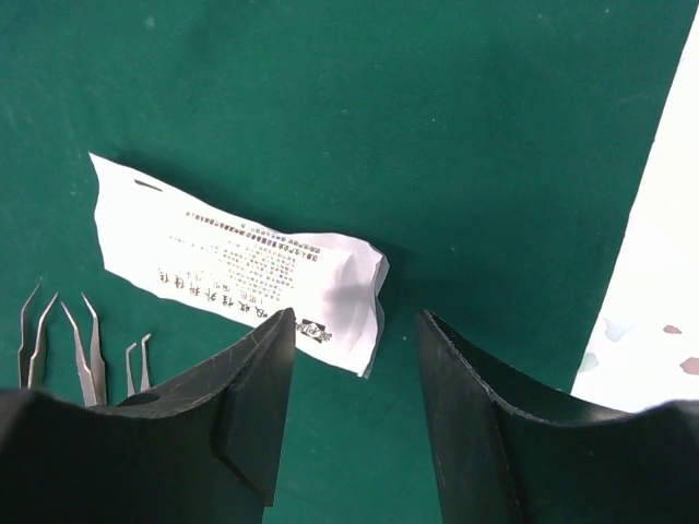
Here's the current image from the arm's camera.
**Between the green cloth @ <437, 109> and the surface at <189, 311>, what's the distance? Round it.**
14 centimetres

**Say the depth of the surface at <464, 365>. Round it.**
10 centimetres

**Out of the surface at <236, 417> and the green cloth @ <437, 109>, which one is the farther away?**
the green cloth @ <437, 109>

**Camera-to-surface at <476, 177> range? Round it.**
14 centimetres

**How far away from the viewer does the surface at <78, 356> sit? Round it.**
23 centimetres

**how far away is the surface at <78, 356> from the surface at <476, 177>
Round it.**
22 centimetres

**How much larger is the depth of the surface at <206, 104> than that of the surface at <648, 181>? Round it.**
3 centimetres

